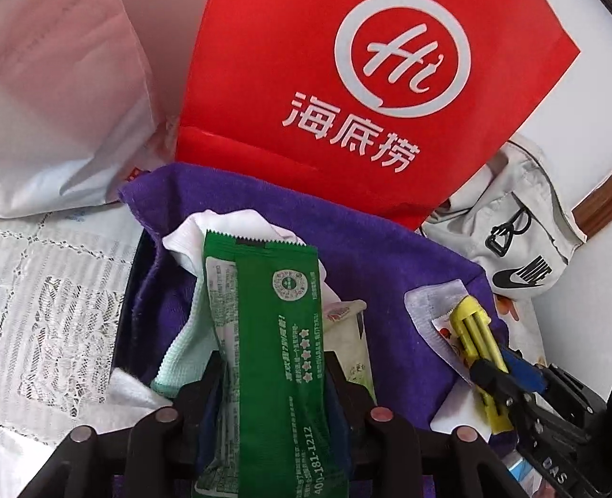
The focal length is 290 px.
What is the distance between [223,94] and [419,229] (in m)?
0.26

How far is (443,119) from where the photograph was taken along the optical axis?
17.0 cm

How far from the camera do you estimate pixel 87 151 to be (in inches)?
5.04

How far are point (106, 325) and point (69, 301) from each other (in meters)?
0.03

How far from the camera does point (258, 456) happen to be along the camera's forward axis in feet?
0.25

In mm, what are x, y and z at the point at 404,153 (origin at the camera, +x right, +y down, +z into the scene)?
(71, -69, 194)

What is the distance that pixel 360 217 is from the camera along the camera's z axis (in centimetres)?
22.6

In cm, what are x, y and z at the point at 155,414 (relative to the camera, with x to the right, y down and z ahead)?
(-4.3, 4.7, 6.6)

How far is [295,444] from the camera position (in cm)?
8.3

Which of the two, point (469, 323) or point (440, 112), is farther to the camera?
point (469, 323)

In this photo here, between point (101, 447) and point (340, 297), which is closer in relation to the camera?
point (101, 447)

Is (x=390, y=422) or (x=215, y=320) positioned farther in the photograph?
(x=215, y=320)

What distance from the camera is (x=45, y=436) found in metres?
0.08

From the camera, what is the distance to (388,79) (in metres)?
0.15

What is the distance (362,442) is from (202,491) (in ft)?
0.18

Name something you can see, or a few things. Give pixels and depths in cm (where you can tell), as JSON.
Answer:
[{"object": "red paper bag", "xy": [349, 79], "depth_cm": 15.0}, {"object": "green foil packet", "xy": [269, 363], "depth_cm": 10.0}, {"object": "white plastic bag", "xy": [25, 88]}, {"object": "purple towel", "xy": [373, 259], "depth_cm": 24.6}]

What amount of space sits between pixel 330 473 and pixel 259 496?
26 millimetres

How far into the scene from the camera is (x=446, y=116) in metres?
0.17
